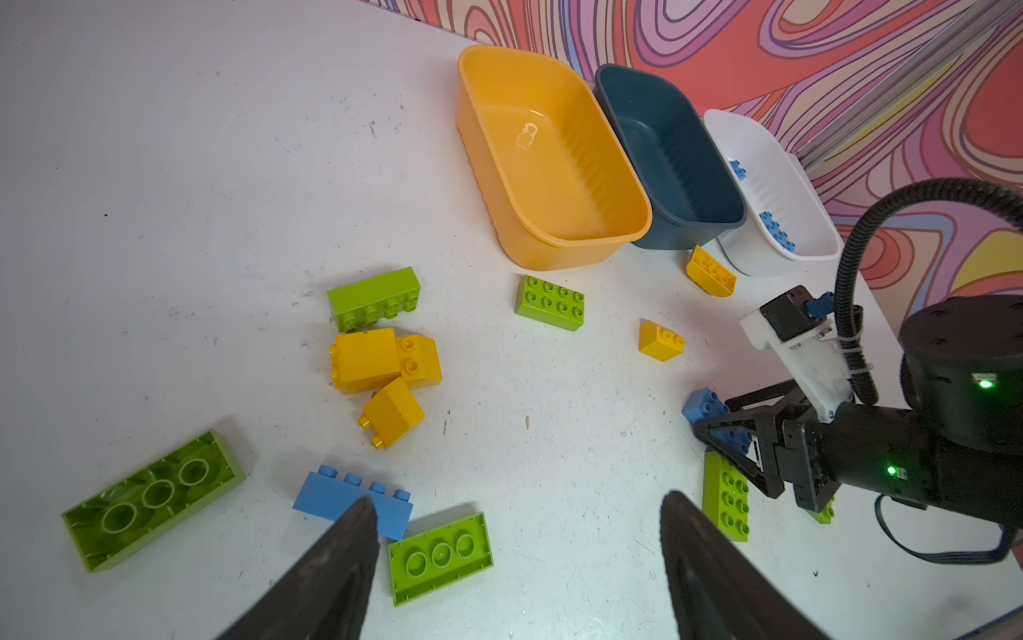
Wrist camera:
Would a person facing the camera see the green lego at (129, 514) to the left of the blue lego at (701, 407)? Answer: No
Is the sign of range_to(the green brick at (445, 554)) minus range_to(the blue lego at (701, 407)) negative or positive? Answer: Negative
If the blue lego at (701, 407) stays put and the green brick at (445, 554) is nudged sideways toward it, is the green brick at (445, 554) nudged left or right? Answer: Right
To tow the green brick at (445, 554) over to the green lego at (129, 514), which way should the robot drag it, left or right? Answer: Left
